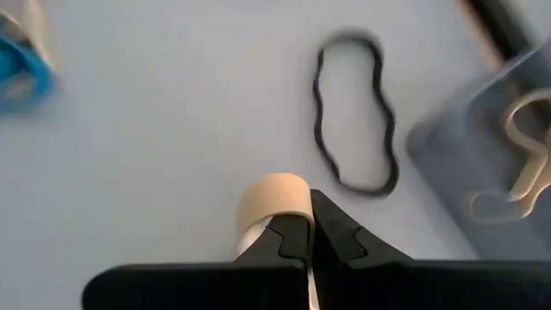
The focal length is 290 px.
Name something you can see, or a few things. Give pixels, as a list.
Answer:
- tan rubber band [274,199]

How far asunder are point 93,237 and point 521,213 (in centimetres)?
36.3

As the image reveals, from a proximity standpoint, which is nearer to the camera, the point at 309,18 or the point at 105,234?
the point at 105,234

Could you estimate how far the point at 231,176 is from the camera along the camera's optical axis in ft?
0.779

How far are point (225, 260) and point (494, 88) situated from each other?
0.289 metres

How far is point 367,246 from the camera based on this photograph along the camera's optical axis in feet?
0.211

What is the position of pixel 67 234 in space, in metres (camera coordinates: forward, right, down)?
(0.223, -0.162, 0.062)

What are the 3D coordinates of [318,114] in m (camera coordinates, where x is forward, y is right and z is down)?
(0.248, 0.038, -0.035)

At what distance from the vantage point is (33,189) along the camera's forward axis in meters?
0.225

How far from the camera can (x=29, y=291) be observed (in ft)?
0.711

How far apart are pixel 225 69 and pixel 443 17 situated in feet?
0.695

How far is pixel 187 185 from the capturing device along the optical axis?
234 mm

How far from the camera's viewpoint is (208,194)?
0.234 metres

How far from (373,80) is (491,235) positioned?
171 millimetres

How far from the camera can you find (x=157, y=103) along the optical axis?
0.239 meters

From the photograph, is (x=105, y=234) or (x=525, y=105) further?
(x=525, y=105)

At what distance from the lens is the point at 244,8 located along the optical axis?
0.831ft
